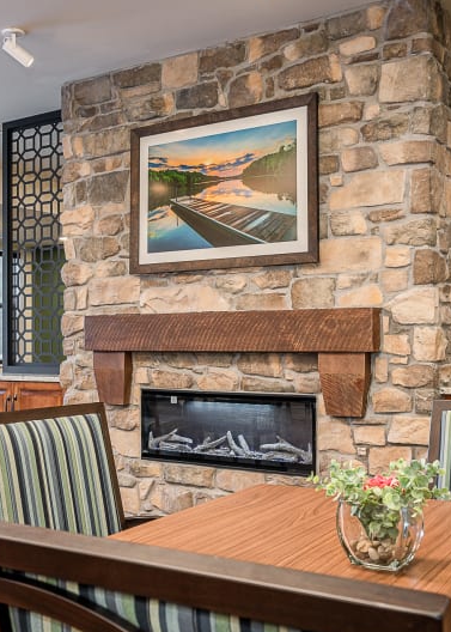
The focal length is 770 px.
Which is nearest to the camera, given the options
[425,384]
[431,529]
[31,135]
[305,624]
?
[305,624]

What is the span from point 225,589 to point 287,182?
3.33 metres

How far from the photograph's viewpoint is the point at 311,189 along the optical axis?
3.70m

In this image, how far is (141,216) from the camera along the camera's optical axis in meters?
4.32

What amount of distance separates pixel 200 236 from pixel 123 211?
0.58 meters

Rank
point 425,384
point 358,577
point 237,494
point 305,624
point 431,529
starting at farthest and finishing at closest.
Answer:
1. point 425,384
2. point 237,494
3. point 431,529
4. point 358,577
5. point 305,624

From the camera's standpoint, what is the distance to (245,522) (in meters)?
1.64

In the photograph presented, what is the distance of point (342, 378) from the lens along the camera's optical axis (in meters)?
3.52

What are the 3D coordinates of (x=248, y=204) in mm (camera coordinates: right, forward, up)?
(115, 3928, 562)

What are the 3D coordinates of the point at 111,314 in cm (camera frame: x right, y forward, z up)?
(-65, 442, 1)

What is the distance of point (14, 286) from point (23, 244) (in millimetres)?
308

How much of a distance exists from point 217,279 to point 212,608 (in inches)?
137

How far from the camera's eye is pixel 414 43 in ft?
11.4

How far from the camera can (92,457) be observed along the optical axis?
1983 millimetres

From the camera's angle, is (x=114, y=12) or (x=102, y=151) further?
(x=102, y=151)

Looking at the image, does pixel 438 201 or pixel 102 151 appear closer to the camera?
pixel 438 201

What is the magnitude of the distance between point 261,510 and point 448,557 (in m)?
0.49

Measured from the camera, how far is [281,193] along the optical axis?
3.80 m

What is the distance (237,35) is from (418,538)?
10.6 feet

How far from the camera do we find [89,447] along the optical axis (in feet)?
6.50

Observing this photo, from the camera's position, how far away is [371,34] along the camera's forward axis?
3584mm

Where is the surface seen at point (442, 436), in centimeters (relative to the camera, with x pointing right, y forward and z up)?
(59, 209, -33)

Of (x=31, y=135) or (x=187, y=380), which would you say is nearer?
(x=187, y=380)
